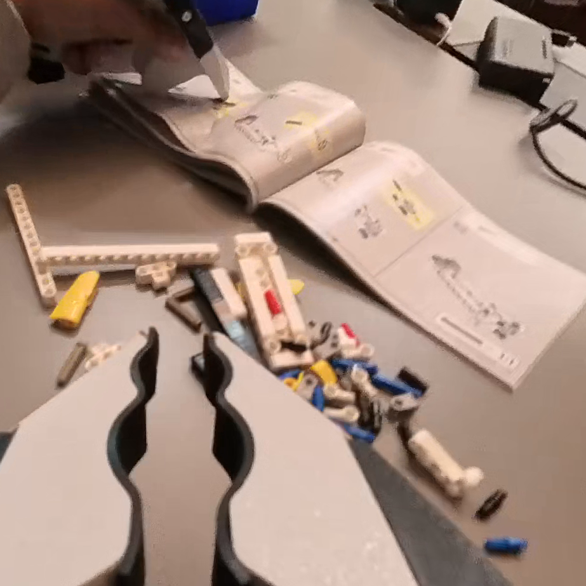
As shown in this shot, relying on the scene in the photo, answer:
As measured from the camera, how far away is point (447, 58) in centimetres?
61.6

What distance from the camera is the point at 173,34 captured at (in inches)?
14.72

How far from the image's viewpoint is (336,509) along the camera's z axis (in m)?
0.078

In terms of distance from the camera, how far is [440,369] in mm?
292

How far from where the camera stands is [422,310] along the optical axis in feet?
1.050

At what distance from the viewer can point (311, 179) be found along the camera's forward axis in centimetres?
36.9

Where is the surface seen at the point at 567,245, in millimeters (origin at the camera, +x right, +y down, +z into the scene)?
(178, -24, 407)

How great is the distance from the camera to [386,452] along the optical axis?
24.4cm

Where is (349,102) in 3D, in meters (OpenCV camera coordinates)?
(0.033, -0.132, 0.420)

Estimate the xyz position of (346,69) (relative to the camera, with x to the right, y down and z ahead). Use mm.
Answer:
(41, -203, 552)

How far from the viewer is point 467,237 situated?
0.381 metres

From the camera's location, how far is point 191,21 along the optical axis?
0.356 metres
